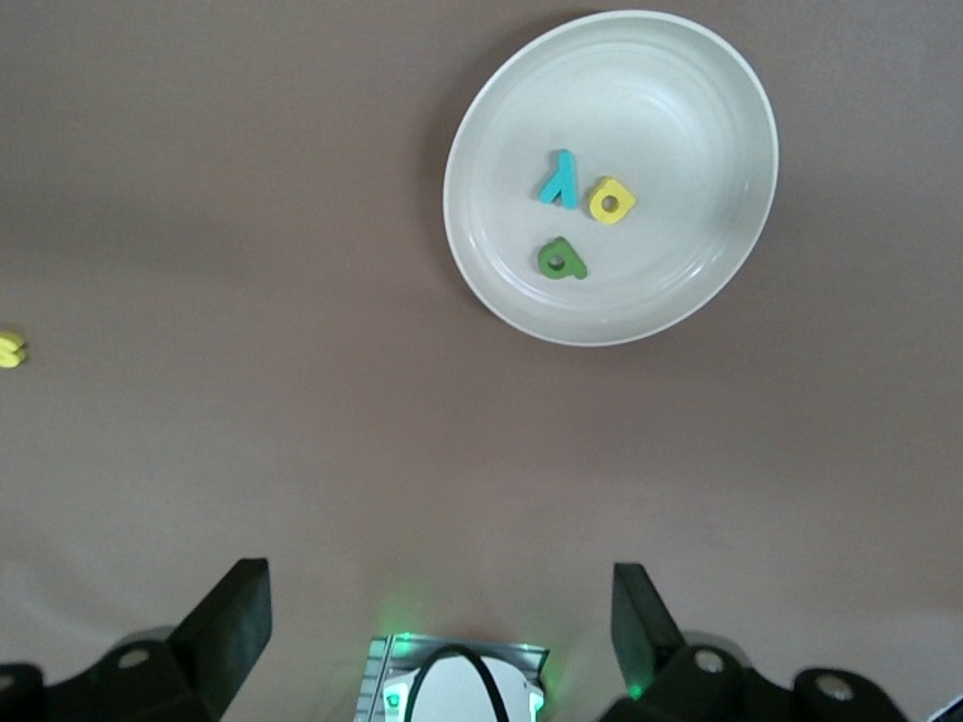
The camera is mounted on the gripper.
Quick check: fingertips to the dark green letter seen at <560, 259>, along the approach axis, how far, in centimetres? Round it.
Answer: About 23 centimetres
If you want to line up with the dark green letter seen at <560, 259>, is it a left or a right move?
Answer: Right
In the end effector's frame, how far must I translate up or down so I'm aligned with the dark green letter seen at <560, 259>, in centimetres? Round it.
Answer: Up 10 centimetres
